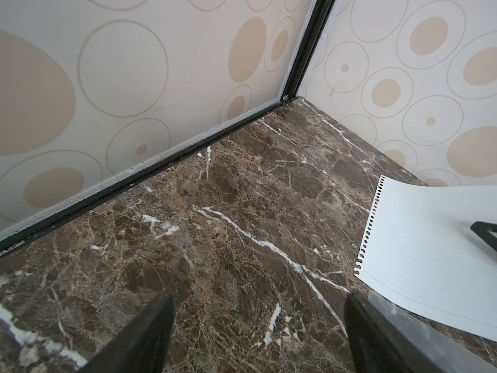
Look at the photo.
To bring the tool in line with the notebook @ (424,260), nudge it right.
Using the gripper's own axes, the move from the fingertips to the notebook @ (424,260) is 26.4 cm to the right, 15.8 cm down and 18.1 cm forward.
